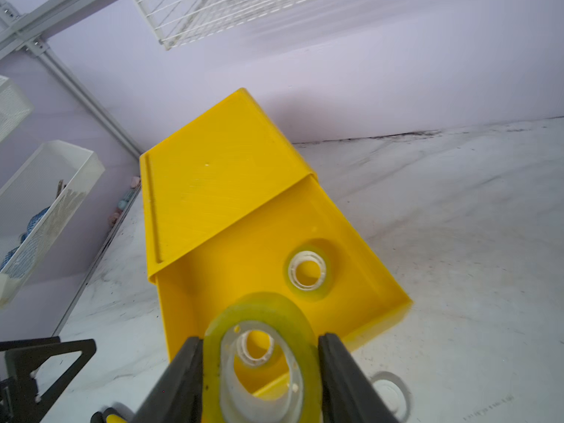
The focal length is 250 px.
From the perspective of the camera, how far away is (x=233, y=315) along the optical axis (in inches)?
3.27

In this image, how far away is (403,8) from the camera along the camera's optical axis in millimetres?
352

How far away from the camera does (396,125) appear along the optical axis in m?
0.50

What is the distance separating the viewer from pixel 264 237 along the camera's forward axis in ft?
0.96

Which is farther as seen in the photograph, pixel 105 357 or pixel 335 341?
pixel 105 357

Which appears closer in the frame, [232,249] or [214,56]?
[232,249]

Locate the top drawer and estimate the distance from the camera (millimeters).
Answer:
[239,274], 281 millimeters

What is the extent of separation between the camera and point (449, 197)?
0.42m

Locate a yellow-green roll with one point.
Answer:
(258, 309)

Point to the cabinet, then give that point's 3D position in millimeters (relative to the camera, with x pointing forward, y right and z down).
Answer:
[216, 173], at (281, -77, -41)

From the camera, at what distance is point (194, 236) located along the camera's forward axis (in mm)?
241

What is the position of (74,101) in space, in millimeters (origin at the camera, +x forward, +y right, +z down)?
(605, -549, -272)

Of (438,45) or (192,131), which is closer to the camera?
(192,131)

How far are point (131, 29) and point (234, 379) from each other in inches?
23.72

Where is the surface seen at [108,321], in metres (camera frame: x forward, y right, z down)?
(0.497, -0.366, 0.216)

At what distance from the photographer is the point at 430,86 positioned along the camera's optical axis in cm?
42.9

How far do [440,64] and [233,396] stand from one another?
48.6 cm

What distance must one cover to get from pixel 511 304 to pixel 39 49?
959 millimetres

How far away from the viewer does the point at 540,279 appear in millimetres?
337

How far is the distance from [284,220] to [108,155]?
0.67 m
